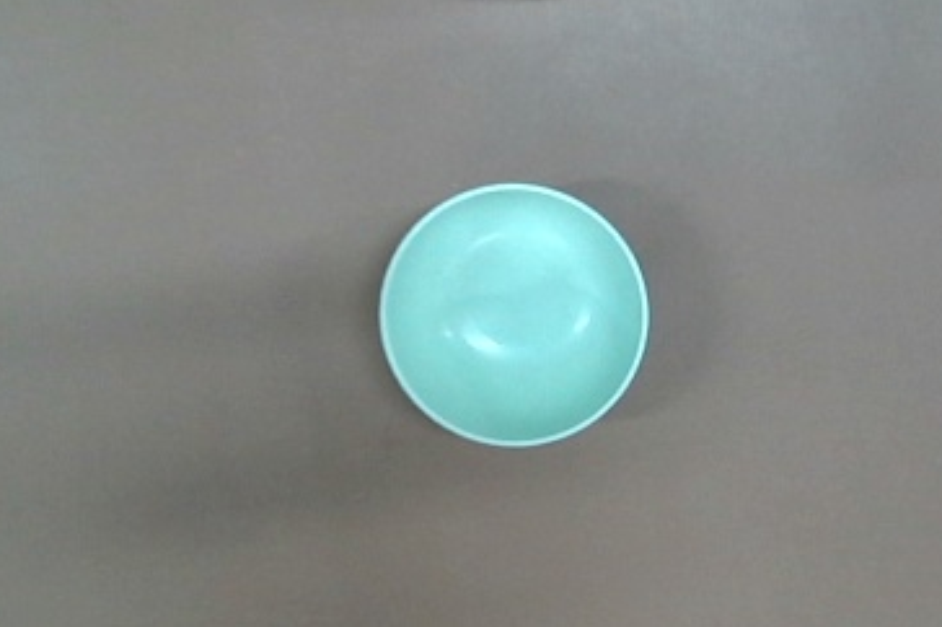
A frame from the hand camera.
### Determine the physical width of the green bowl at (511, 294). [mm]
140 mm

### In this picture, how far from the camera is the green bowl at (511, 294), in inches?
21.5 in

